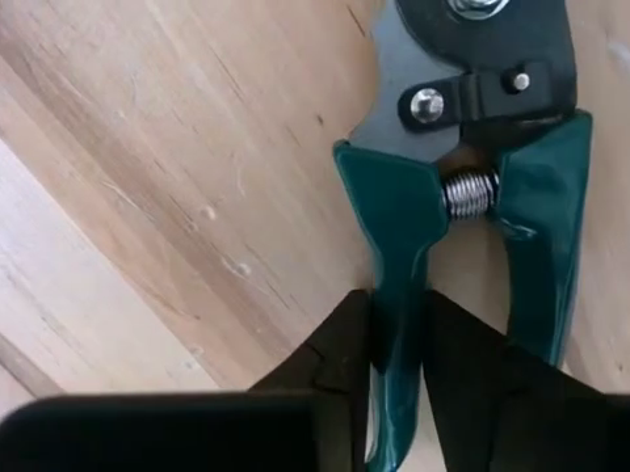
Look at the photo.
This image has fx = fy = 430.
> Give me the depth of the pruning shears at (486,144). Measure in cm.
8.2 centimetres
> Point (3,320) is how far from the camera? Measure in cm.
12.7 centimetres
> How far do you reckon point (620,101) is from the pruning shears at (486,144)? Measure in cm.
3.2 centimetres
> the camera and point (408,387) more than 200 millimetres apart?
No
